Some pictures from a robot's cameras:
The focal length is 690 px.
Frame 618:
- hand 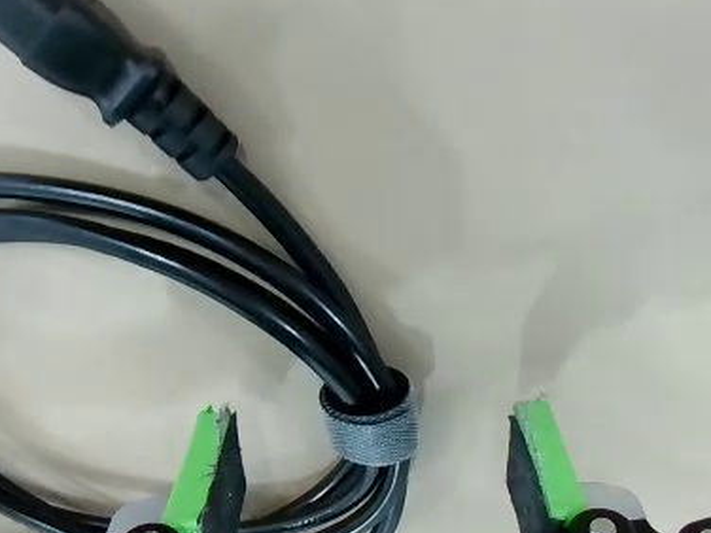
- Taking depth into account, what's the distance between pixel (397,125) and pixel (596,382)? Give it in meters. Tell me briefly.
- From pixel (397,125) to pixel (596,382) it is 0.085 m.
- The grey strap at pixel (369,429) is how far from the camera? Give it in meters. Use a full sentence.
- The distance between the camera and the grey strap at pixel (369,429) comes out to 0.149 m.
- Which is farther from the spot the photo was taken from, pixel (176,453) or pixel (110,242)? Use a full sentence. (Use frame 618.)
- Between pixel (176,453) and pixel (110,242), the object deeper in the scene is pixel (176,453).
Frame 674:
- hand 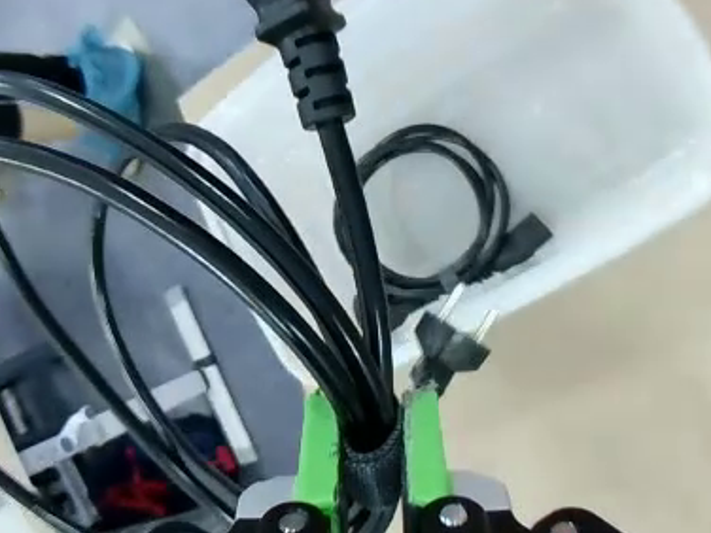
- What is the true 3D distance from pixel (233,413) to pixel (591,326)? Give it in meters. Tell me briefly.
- The estimated distance from pixel (591,326) to pixel (233,413) is 1.356 m.
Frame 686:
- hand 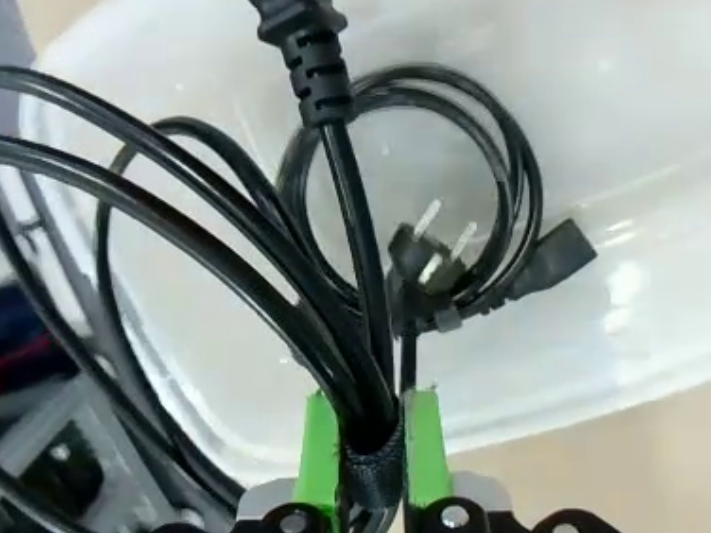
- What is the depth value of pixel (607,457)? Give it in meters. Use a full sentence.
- Relative to the camera, pixel (607,457) sits at a depth of 0.389 m.
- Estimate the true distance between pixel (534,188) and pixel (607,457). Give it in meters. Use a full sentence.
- The direct distance between pixel (534,188) and pixel (607,457) works out to 0.191 m.
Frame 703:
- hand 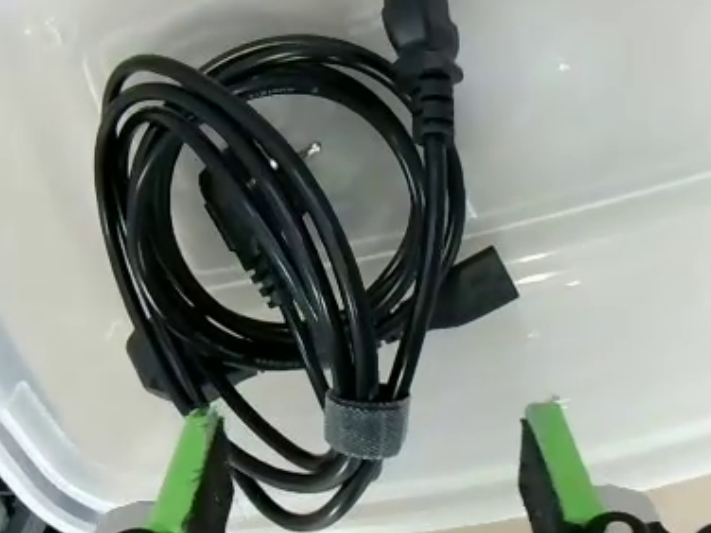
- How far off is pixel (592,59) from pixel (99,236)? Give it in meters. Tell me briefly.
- The estimated distance from pixel (592,59) to pixel (99,236) is 0.214 m.
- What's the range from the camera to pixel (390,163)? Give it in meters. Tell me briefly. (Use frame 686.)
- In camera coordinates, pixel (390,163) has a depth of 0.337 m.
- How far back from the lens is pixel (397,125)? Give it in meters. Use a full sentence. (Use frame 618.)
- Seen from the camera, pixel (397,125) lies at a depth of 0.139 m.
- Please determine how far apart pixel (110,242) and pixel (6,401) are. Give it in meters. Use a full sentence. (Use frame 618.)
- The actual distance between pixel (110,242) and pixel (6,401) is close to 0.069 m.
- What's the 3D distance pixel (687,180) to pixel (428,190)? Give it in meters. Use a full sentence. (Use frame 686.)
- The segment joining pixel (687,180) and pixel (428,190) has a length of 0.130 m.
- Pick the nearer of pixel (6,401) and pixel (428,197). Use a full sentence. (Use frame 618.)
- Of pixel (428,197) and pixel (6,401), the one nearer the lens is pixel (428,197).
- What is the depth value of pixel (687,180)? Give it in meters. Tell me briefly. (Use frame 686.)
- The distance from the camera to pixel (687,180) is 0.308 m.
